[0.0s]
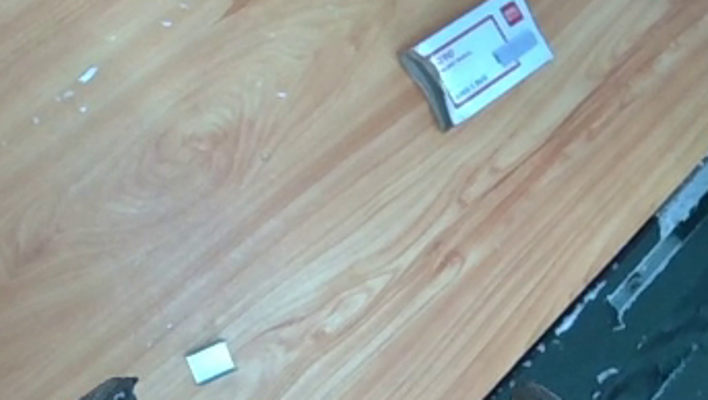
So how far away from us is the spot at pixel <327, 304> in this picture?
approximately 37 cm
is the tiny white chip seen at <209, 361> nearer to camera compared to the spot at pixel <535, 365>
yes
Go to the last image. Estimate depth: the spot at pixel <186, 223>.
approximately 35 cm
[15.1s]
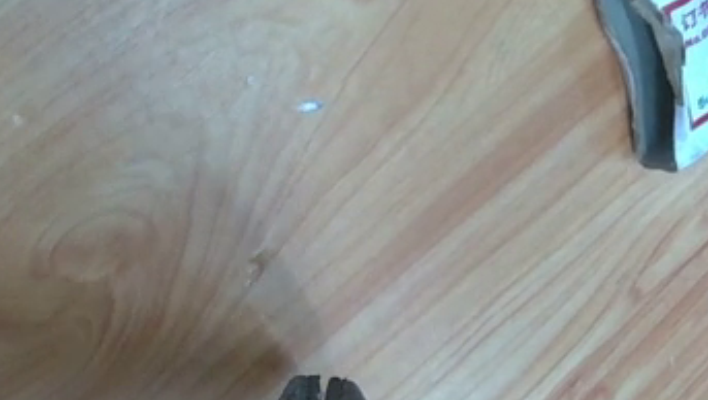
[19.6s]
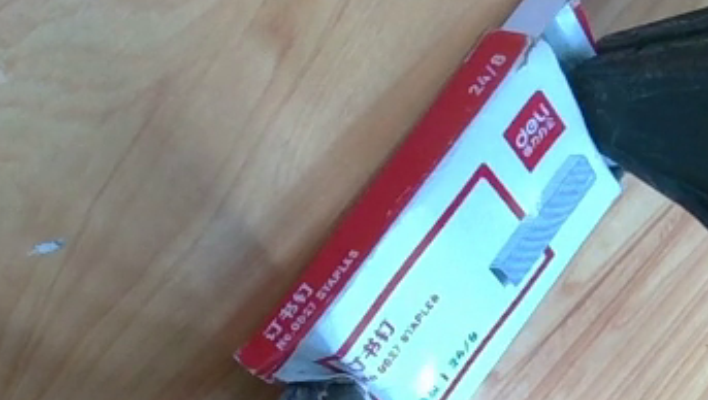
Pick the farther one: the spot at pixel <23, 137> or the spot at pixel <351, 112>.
the spot at pixel <351, 112>
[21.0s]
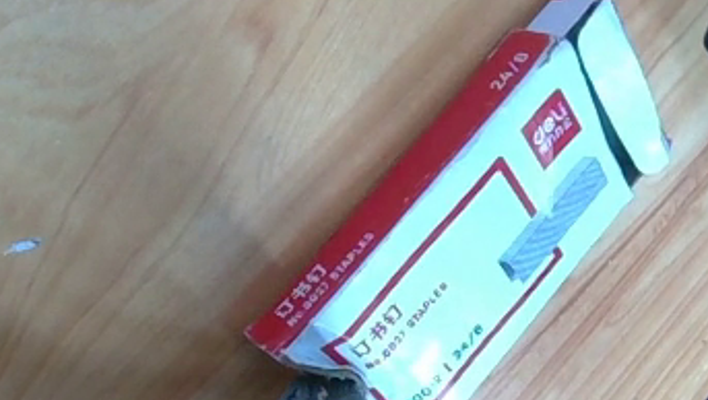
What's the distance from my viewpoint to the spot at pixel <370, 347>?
approximately 14 cm
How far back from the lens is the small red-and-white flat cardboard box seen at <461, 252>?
approximately 15 cm
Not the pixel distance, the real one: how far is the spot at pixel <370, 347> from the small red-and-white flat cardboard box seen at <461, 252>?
approximately 2 cm
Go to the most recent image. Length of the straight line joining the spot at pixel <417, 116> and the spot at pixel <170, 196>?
approximately 4 cm
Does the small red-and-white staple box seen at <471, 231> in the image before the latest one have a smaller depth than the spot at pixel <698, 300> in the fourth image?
yes
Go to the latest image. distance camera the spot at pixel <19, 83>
approximately 11 cm
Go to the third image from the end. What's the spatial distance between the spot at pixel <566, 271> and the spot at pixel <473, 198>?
approximately 3 cm
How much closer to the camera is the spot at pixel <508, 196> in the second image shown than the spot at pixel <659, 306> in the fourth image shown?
4 cm
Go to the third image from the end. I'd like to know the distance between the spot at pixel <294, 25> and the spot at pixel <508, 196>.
approximately 6 cm
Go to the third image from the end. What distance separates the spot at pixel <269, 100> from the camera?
approximately 14 cm
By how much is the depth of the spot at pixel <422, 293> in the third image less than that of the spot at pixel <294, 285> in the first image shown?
22 cm
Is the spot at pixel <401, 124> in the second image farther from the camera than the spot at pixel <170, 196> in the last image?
yes
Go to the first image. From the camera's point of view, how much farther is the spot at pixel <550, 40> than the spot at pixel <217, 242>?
approximately 9 cm
